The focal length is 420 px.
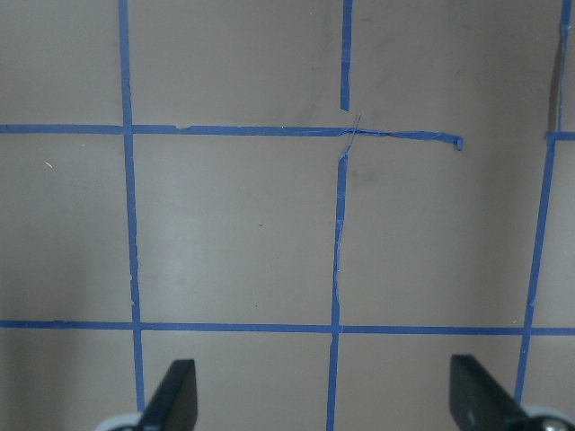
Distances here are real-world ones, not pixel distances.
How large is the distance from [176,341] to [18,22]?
1.312 ft

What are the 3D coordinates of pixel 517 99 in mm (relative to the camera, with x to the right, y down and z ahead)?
(254, -131, 462)

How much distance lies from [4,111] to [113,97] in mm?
124

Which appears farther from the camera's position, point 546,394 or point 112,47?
point 546,394

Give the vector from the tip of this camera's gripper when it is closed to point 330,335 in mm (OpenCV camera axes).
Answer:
(39, 88, 353)

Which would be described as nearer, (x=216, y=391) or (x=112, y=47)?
(x=112, y=47)

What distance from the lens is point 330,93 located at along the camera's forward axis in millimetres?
461

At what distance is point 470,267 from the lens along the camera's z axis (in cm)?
49.9

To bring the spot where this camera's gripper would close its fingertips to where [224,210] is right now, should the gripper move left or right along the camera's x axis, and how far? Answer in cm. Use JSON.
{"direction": "left", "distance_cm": 8.7}

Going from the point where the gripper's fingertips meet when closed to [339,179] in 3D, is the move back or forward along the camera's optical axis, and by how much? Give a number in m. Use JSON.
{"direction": "forward", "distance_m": 0.318}

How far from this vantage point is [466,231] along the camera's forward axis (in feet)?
1.609

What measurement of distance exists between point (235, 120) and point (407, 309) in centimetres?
30.3

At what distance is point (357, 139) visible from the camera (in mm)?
470

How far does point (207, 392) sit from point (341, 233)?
10.38 inches

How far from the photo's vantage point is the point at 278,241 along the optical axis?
1.613ft

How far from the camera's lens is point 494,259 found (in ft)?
1.630

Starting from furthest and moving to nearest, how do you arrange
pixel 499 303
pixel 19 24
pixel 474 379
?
pixel 499 303 > pixel 19 24 > pixel 474 379

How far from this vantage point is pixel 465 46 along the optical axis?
45.2 cm

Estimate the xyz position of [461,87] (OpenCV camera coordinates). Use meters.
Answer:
(0.191, -0.143, 0.460)

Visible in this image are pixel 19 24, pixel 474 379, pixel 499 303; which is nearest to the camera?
pixel 474 379

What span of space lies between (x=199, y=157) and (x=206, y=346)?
0.231m

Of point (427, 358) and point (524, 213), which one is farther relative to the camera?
point (427, 358)

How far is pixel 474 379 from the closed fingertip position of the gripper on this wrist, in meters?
0.056

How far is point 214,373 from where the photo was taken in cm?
52.2

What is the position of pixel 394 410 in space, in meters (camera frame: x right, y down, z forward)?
(0.136, 0.248, 0.533)

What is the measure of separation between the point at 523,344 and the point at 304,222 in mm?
315

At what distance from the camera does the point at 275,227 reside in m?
0.489
